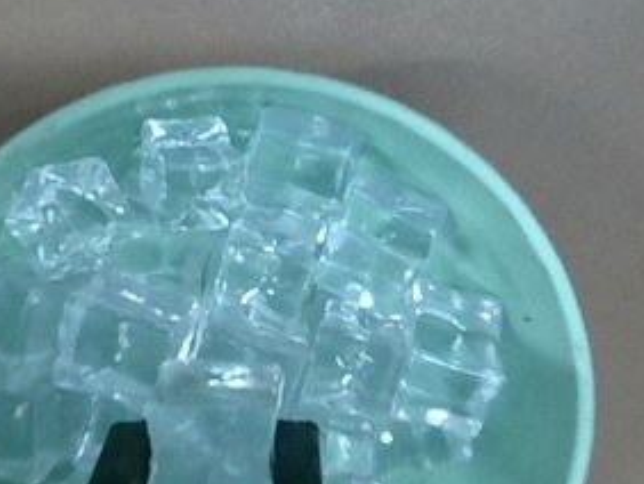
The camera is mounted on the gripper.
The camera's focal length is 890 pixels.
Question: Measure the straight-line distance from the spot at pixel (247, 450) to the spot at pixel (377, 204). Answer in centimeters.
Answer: 5.7

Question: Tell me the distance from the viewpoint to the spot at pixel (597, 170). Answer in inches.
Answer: 8.5

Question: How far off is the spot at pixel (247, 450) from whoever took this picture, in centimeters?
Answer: 15.8

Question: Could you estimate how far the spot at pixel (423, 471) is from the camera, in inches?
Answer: 7.7

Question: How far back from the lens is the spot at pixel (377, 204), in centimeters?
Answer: 18.4

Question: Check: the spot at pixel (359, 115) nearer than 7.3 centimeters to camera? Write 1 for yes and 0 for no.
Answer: 0

